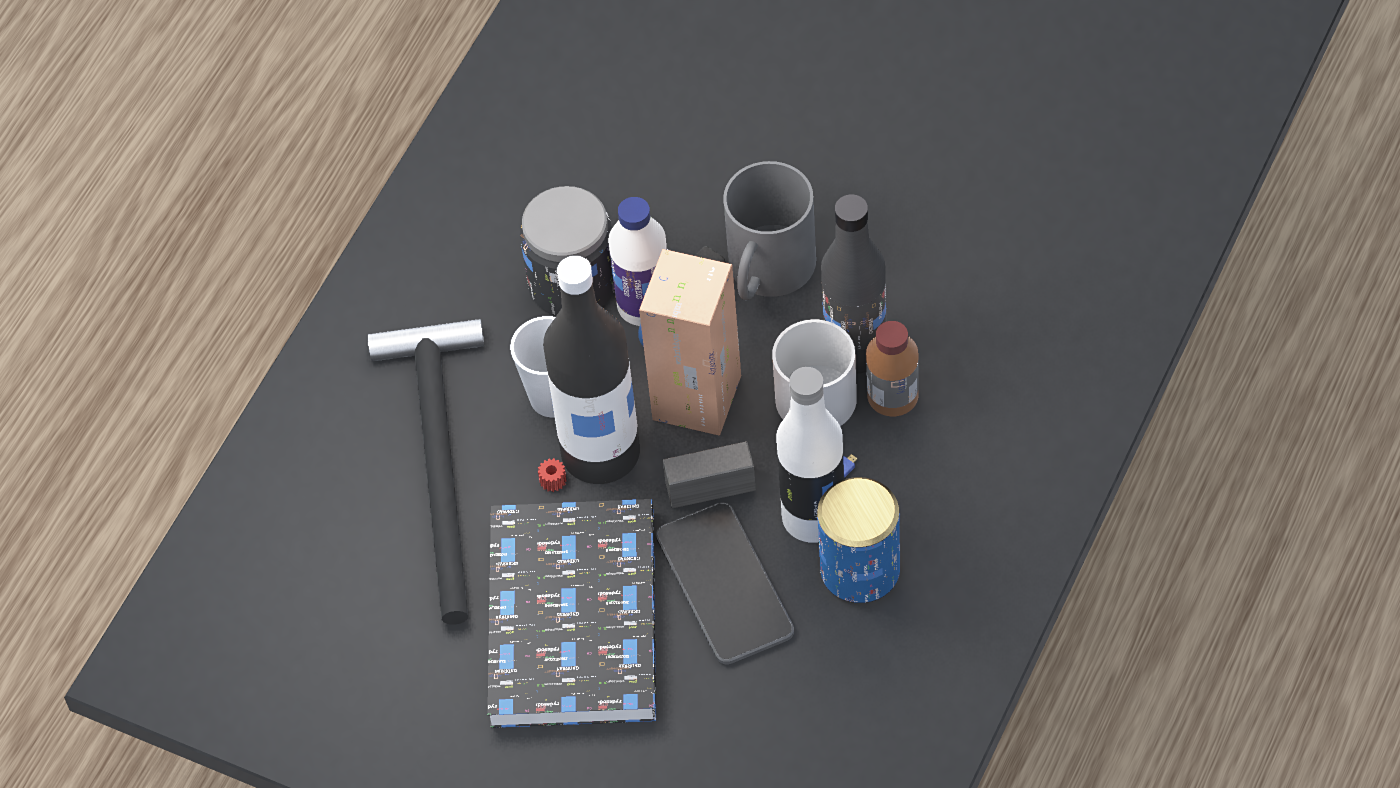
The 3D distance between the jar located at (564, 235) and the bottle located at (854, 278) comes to 1.0 ft.
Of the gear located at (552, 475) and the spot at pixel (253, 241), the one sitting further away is the spot at pixel (253, 241).
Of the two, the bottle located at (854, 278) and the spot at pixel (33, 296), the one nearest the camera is the bottle located at (854, 278).
